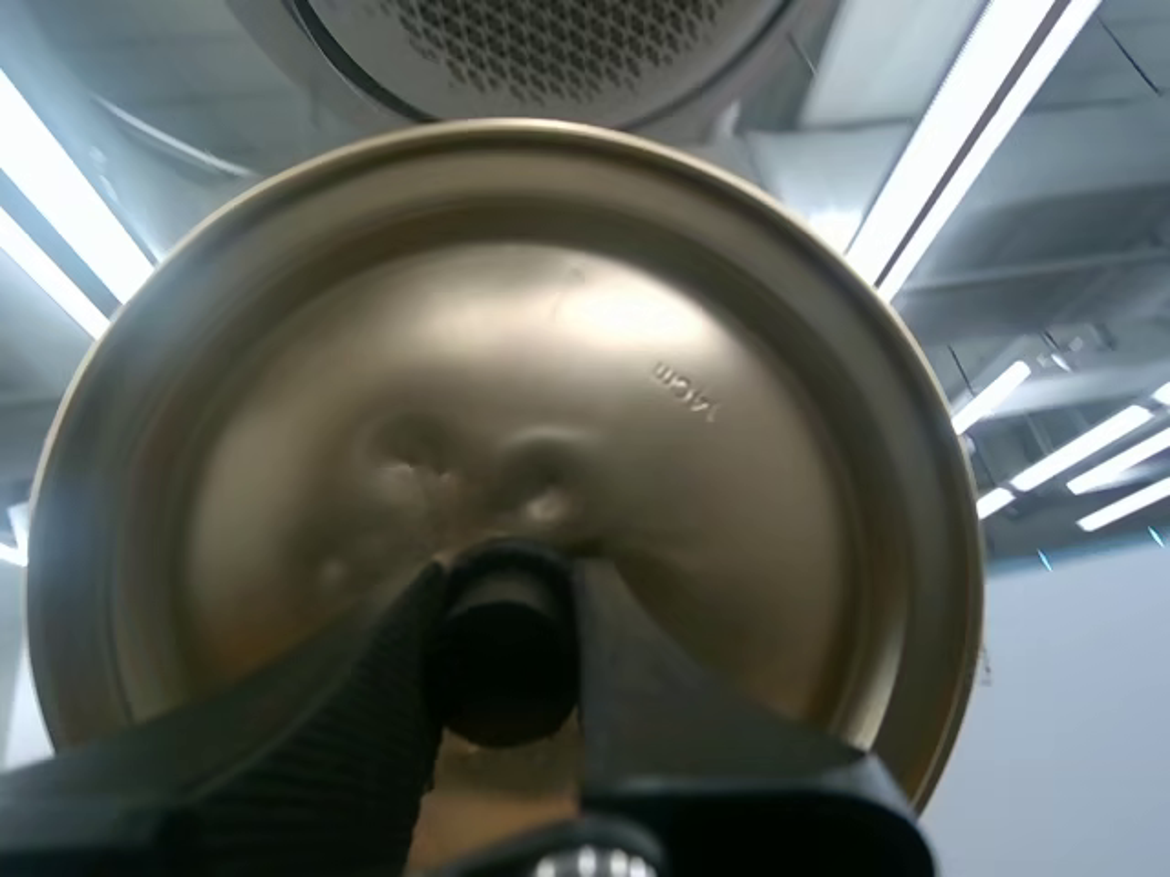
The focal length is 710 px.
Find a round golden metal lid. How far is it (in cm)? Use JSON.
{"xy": [452, 337], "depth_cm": 13.8}
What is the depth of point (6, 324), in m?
1.922
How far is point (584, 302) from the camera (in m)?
0.139
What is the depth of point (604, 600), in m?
0.107
